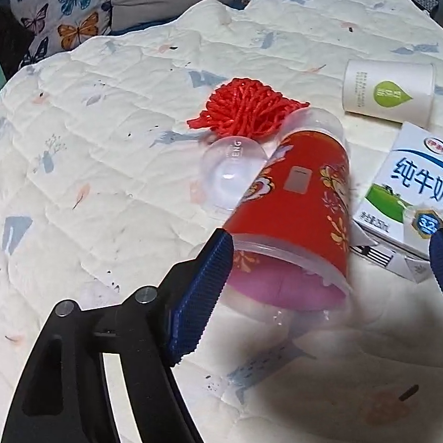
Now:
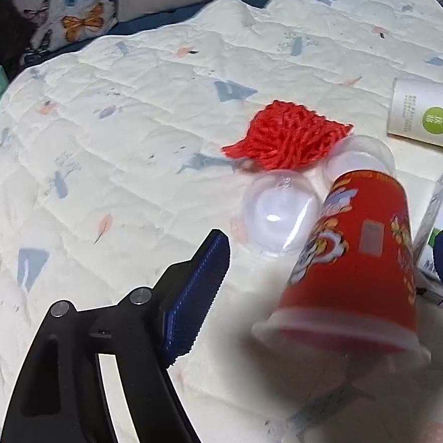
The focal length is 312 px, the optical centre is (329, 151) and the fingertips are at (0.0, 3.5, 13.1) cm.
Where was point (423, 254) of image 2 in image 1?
[361, 207]
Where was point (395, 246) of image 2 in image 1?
[322, 188]
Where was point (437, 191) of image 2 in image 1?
[385, 159]
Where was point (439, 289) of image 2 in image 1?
[384, 247]
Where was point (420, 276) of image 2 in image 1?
[358, 228]
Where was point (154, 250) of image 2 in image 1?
[123, 213]
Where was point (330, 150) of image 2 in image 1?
[284, 122]
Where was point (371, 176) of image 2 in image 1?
[309, 135]
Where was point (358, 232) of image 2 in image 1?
[286, 175]
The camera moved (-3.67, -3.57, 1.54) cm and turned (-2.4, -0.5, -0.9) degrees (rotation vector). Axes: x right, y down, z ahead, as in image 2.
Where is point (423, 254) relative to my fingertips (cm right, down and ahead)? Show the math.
In image 1: (361, 207)
Lens distortion: too large to triangulate
Estimated depth ≈ 17.5 cm
Right of the camera ≈ 5.7 cm
Down from the camera ≈ 6.2 cm
From the fingertips = (right, down, depth) − fingertips = (5.7, 6.2, 17.5) − (0.0, 3.5, 13.1) = (5.7, 2.7, 4.4) cm
Would the fingertips close on that exact spot? no
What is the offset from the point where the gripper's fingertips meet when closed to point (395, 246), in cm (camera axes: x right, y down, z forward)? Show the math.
In image 1: (322, 188)
Lens distortion: small
Corrected for the turn = (322, 188) rotated by (2.4, 0.5, 0.9) degrees = (324, 175)
Disparity in x = 324 − 395 = -71 px
Pixels from centre = 324 − 329 = -5 px
Depth = (focal length × move right − pixels from centre × move ahead) / disparity = (312 × (-3.67) − (-5) × 1.54) / (-71) = (-1145.04 − (-7.7)) / (-71) = -1137.34 / (-71) = 16.0 cm
Right of the camera ≈ 3.6 cm
Down from the camera ≈ 5.2 cm
From the fingertips = (right, down, depth) − fingertips = (3.6, 5.2, 16.0) − (0.0, 3.5, 13.1) = (3.6, 1.7, 2.9) cm
Would the fingertips close on that exact spot? no
